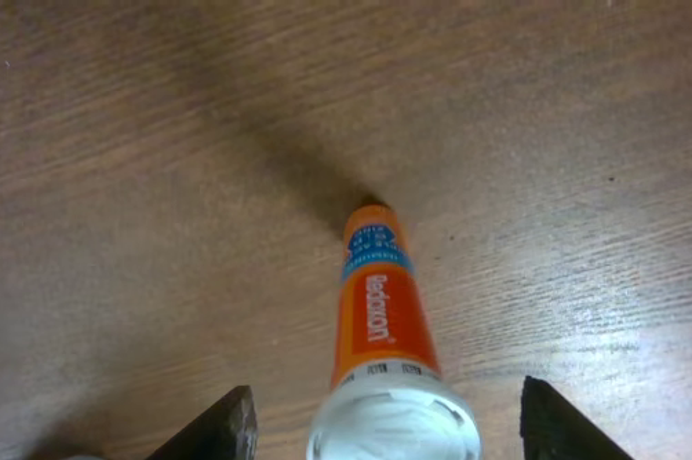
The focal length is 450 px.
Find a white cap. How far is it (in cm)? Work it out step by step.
Location: (394, 446)
Edge pixels: (310, 434), (479, 434)
Size in the image = 479 - 310 = 169 px
Actual size ≈ 3.3 cm
Depth = focal length × actual size / size in the image = 450 × 3.3 / 169 = 8.8 cm
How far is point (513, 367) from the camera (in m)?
0.24
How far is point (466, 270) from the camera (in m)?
0.22
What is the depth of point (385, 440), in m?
0.09
